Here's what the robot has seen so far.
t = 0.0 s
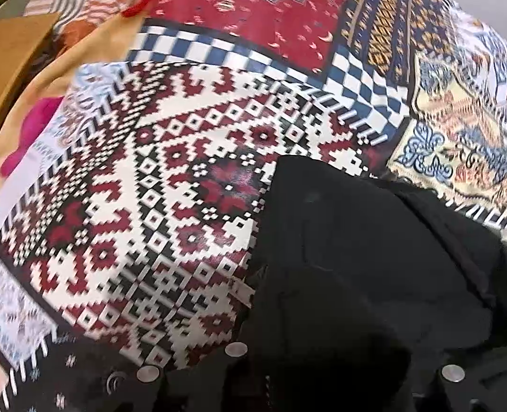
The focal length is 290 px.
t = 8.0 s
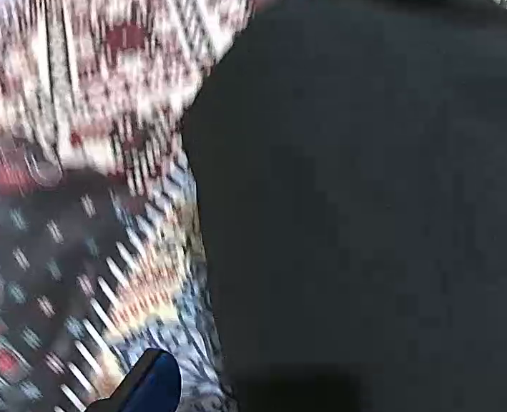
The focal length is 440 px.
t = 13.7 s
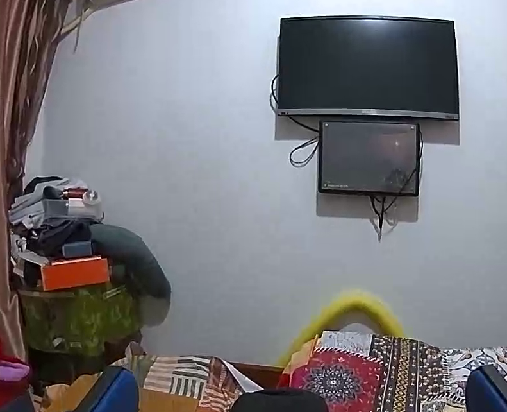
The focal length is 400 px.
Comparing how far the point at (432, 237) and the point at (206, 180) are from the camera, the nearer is the point at (432, 237).
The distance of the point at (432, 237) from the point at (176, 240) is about 111 cm.
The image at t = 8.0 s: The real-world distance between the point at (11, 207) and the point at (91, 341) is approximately 8 cm.
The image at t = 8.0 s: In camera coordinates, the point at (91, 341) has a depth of 18 cm.
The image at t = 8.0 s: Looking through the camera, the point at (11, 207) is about 19 cm away.
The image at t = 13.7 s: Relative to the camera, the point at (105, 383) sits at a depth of 10 cm.
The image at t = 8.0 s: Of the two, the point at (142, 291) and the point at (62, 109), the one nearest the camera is the point at (142, 291).
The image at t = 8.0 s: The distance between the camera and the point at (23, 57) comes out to 28 cm.
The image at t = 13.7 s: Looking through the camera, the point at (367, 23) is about 146 cm away.
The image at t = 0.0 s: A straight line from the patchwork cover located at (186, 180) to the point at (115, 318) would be 9 cm long.
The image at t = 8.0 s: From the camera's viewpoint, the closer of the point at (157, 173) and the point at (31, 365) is the point at (31, 365).
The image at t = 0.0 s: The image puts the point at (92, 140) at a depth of 18 cm.
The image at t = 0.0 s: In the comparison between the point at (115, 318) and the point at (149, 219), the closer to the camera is the point at (115, 318).
